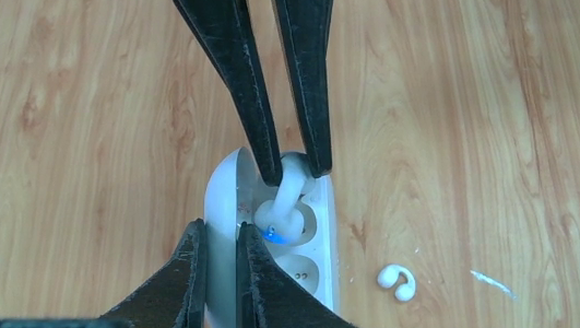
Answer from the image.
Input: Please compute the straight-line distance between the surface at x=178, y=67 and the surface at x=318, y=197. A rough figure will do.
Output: 37 cm.
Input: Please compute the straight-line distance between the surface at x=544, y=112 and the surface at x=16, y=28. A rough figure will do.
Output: 57 cm.
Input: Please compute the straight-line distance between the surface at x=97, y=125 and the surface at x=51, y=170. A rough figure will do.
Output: 7 cm.
